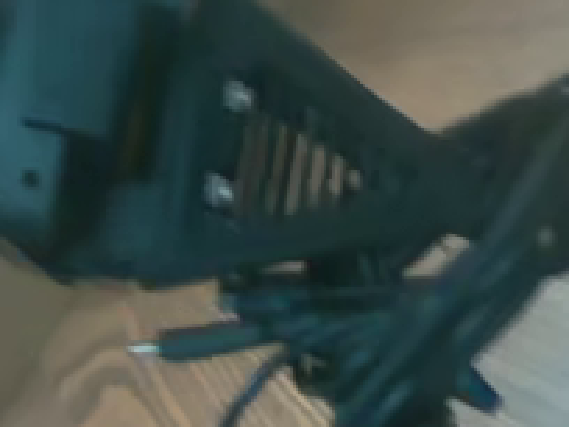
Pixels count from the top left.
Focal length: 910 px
Is point (87, 358) out past 40 cm from the camera?

yep

Is point (377, 286) out past 40 cm from the camera?

nope

Is point (126, 180) out past 10 cm from the camera?

yep

Is point (152, 6) out past 9 cm from the camera?

yep

Is point (313, 227) out past 10 cm from the camera?

yep

Is point (425, 417) out past 10 cm from the camera?

yep

From this vantage point, how far off is point (377, 300)? Tell me briefly.

I'd estimate 19.6 cm.

how far is it point (152, 6) to point (425, 417)
Tell me briefly.

Straight line: 9.2 cm.

